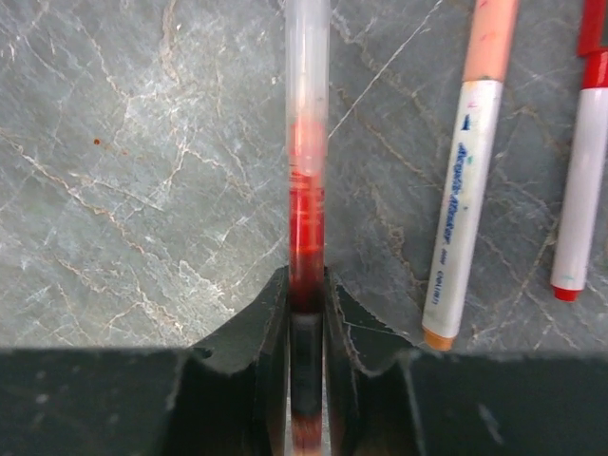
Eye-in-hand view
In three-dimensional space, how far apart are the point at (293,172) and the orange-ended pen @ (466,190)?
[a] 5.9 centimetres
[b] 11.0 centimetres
a
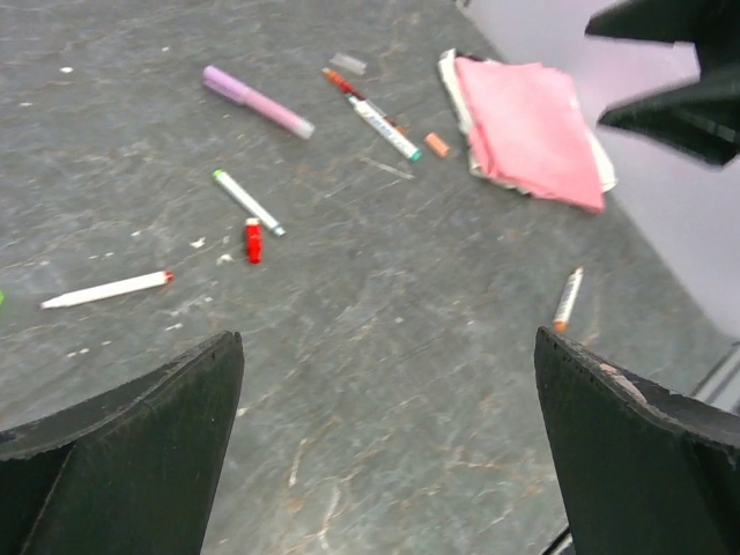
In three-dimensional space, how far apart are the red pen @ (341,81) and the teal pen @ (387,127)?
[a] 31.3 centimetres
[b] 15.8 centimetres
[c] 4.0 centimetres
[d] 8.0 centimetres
d
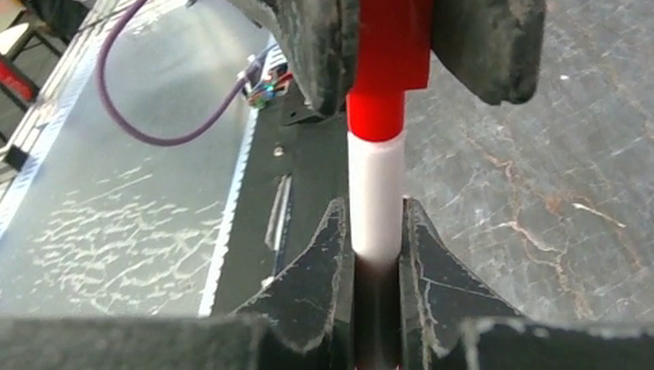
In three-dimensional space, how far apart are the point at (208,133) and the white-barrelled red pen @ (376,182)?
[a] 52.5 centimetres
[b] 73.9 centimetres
a
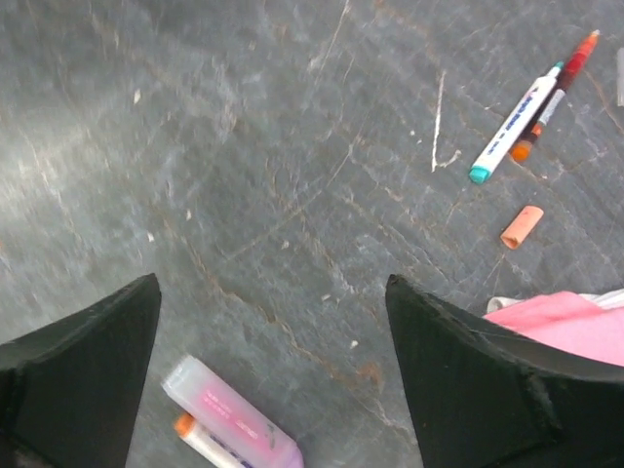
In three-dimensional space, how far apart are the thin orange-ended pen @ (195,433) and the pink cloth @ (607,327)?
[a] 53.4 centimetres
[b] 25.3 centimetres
b
